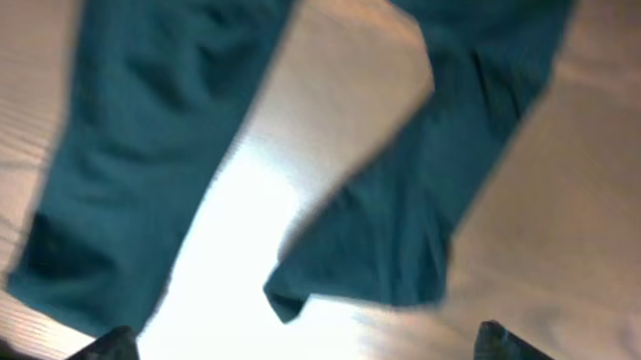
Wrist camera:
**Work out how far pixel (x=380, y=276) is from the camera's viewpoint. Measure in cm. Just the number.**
37.1

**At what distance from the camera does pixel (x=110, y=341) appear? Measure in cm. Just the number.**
8.0

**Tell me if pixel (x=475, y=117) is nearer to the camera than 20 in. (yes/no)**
yes

